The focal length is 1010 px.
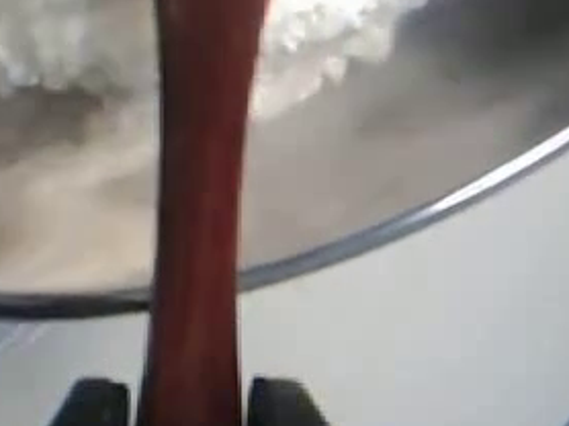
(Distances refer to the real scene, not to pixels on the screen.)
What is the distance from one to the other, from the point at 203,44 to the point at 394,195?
0.046 meters

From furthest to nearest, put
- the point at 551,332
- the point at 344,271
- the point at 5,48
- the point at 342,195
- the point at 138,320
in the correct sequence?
the point at 551,332 → the point at 344,271 → the point at 138,320 → the point at 342,195 → the point at 5,48

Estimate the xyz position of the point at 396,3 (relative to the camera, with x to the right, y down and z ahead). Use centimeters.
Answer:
(1.5, -2.8, 13.4)

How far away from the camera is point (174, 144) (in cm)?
9.3

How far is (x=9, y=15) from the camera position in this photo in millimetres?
102

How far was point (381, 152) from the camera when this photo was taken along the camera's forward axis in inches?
5.12

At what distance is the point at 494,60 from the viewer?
0.133 m

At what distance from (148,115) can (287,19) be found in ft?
0.069

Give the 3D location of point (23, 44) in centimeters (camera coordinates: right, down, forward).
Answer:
(-2.8, -1.8, 10.6)

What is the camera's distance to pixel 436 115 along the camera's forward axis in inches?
5.19

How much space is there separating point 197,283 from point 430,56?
0.054m

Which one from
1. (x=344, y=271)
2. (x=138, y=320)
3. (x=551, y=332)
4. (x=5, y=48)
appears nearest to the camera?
(x=5, y=48)

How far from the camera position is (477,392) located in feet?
1.363

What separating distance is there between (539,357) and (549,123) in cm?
30.2

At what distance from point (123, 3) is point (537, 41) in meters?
0.055

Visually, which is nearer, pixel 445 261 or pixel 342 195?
pixel 342 195

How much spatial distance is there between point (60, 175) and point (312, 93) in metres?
0.037

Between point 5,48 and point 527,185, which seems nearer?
point 5,48

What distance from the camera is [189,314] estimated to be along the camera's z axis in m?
0.099

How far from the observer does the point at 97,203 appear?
11.7 centimetres

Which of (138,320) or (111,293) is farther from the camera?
(138,320)

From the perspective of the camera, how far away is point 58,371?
0.248 m

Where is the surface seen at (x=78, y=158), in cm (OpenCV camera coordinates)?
(-2.5, -0.6, 11.9)
